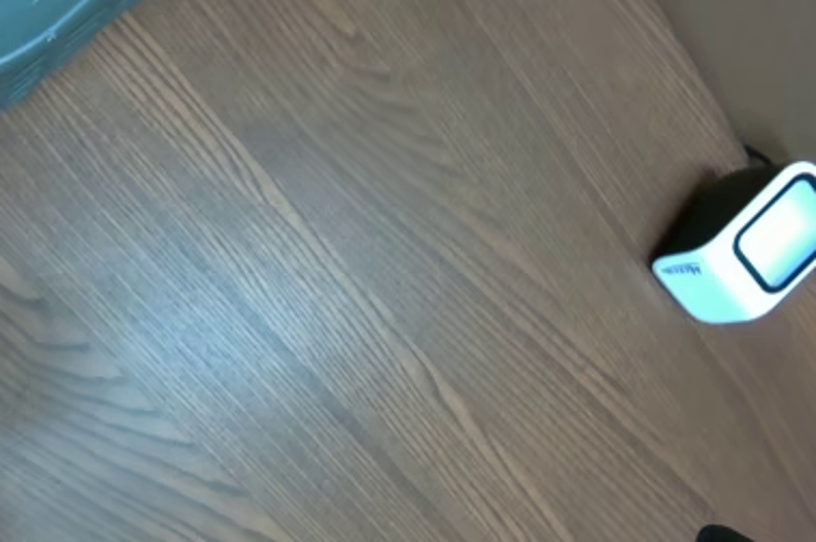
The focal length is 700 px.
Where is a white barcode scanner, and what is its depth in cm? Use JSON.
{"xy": [758, 229], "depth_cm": 55.0}
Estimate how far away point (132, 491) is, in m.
0.446
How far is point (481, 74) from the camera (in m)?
0.533
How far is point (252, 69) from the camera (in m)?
0.467
